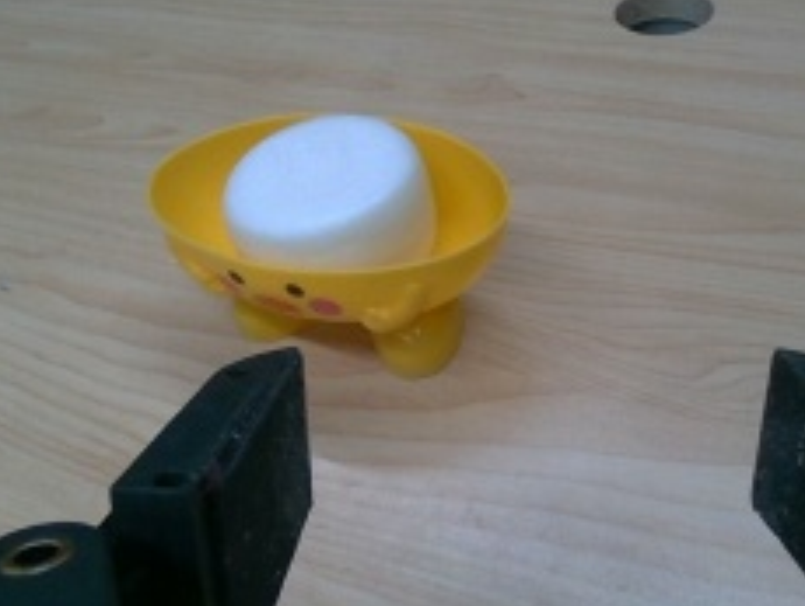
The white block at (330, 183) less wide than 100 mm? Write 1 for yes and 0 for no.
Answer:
1
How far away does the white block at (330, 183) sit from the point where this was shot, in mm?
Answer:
229 mm
